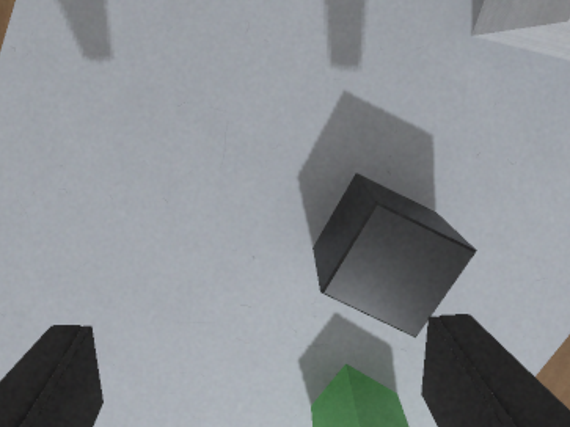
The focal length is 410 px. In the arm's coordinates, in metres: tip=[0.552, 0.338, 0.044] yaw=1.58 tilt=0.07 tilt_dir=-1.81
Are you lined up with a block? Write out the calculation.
Block: pixel (360, 416)
Where the gripper would land: (270, 223)
Error right in the picture ≈ 0.034 m
Error up in the picture ≈ -0.069 m
Picture right, in the arm's axes = (cos(yaw), sin(yaw)) = (cos(1.58), sin(1.58)) = (-0.009, 1.000)
Picture up, in the arm's axes = (-sin(yaw), cos(yaw)) = (-1.000, -0.009)
Move = error right × picture right + error up × picture up = 0.034 × (-0.009, 1.000) + (-0.069) × (-1.000, -0.009) = (0.069, 0.035) m
Target = tip + move = (0.552, 0.338) + (0.069, 0.035) = (0.621, 0.373) m
Distance to move = √(0.069² + 0.035²) = 0.077 m
Lined up (within 0.02 m)? 0.077 ≥ 0.02, so no
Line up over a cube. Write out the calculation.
Cube: pixel (388, 256)
Where the gripper would land: (270, 223)
Error right in the picture ≈ 0.039 m
Error up in the picture ≈ 0.003 m
Picture right, in the arm's axes = (cos(yaw), sin(yaw)) = (cos(1.58), sin(1.58)) = (-0.009, 1.000)
Picture up, in the arm's axes = (-sin(yaw), cos(yaw)) = (-1.000, -0.009)
Move = error right × picture right + error up × picture up = 0.039 × (-0.009, 1.000) + 0.003 × (-1.000, -0.009) = (-0.003, 0.039) m
Target = tip + move = (0.552, 0.338) + (-0.003, 0.039) = (0.549, 0.377) m
Distance to move = √((-0.003)² + 0.039²) = 0.039 m
Lined up before the move (within 0.02 m)? 0.039 ≥ 0.02, so no
